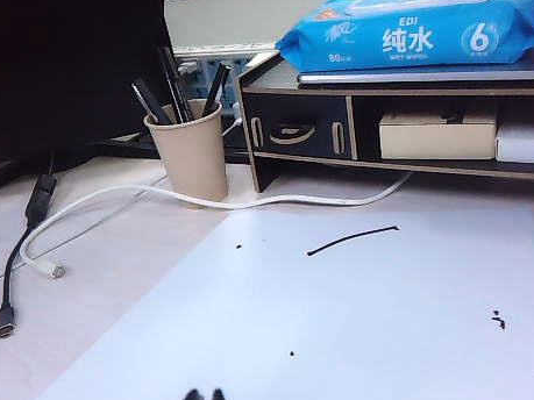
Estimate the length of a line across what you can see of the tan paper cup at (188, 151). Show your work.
True size ≈ 6.0 cm
Endpoints: (160, 154), (222, 148)
Size in pixels = √((222 - 160)² + (154 - 148)²) = 62 px
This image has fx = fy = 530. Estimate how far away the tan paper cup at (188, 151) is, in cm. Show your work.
Distance = focal length · true size / size in pixels = 530 · 6.0 / 62 = 51.3 cm
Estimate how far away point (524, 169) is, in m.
0.411
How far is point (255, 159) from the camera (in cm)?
52.2
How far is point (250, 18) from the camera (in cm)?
71.2
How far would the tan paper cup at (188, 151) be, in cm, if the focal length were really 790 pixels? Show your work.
Distance = focal length · true size / size in pixels = 790 · 6.0 / 62 = 76.5 cm
